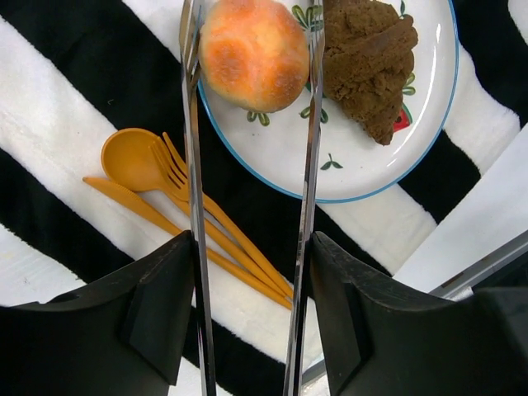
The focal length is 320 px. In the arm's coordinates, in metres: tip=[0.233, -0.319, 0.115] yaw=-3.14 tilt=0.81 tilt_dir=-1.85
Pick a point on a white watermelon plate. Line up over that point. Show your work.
White watermelon plate: at (355, 176)
Spot straight below the gripper: (224, 211)
Error right in the image ~ 0.104 m
Error up in the image ~ 0.023 m
Image right, in the arm's axes = (cos(yaw), sin(yaw)) = (cos(-3.14), sin(-3.14)) = (-1.000, -0.002)
Image up, in the arm's axes = (-sin(yaw), cos(yaw)) = (0.002, -1.000)
Move = error right * image right + error up * image up = 0.104 * (-1.000, -0.002) + 0.023 * (0.002, -1.000) = (-0.104, -0.023) m
Target = tip + move = (0.233, -0.319) + (-0.104, -0.023) = (0.129, -0.342) m
Distance to move = sqrt((-0.104)**2 + (-0.023)**2) = 0.107 m
Lined up to begin with (within 0.02 m)? 0.107 >= 0.02, so no
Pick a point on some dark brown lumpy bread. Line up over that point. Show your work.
Dark brown lumpy bread: at (367, 62)
Spot straight below the gripper: (224, 211)
Error right in the image ~ 0.082 m
Error up in the image ~ 0.096 m
Image right, in the arm's axes = (cos(yaw), sin(yaw)) = (cos(-3.14), sin(-3.14)) = (-1.000, -0.002)
Image up, in the arm's axes = (-sin(yaw), cos(yaw)) = (0.002, -1.000)
Move = error right * image right + error up * image up = 0.082 * (-1.000, -0.002) + 0.096 * (0.002, -1.000) = (-0.082, -0.096) m
Target = tip + move = (0.233, -0.319) + (-0.082, -0.096) = (0.151, -0.415) m
Distance to move = sqrt((-0.082)**2 + (-0.096)**2) = 0.126 m
Lined up to begin with (within 0.02 m)? 0.126 >= 0.02, so no
